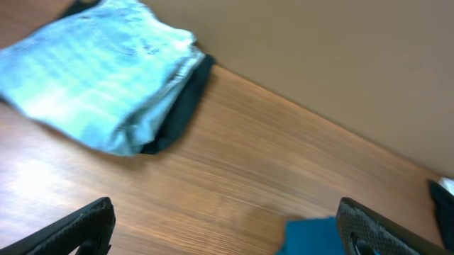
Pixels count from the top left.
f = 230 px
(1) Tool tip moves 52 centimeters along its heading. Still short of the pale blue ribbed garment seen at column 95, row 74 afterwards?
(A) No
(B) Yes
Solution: (A) No
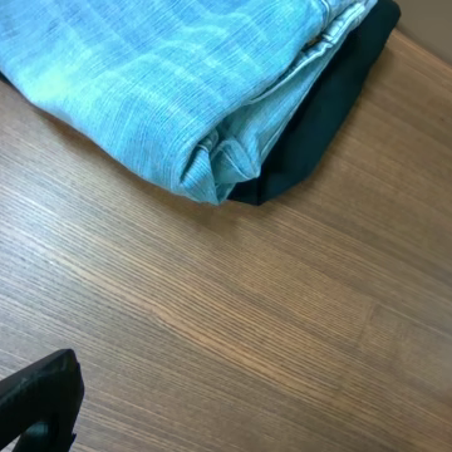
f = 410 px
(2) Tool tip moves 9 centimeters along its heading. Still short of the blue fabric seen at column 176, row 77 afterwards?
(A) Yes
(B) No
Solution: (A) Yes
